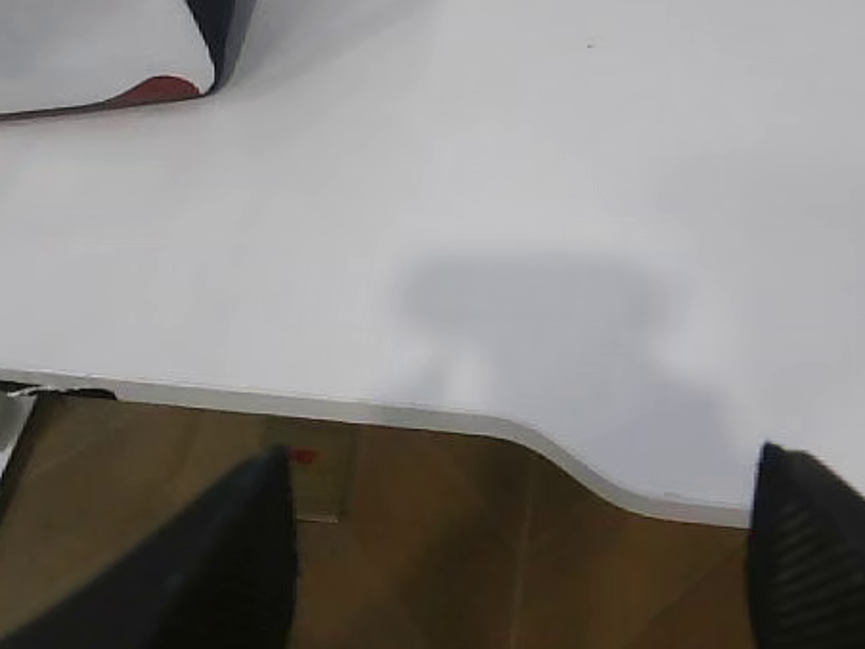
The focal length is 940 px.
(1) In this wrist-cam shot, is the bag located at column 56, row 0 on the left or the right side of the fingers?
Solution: left
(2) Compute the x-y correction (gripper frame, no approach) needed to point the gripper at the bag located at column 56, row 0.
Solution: left by 17.3 cm, then up by 3.4 cm
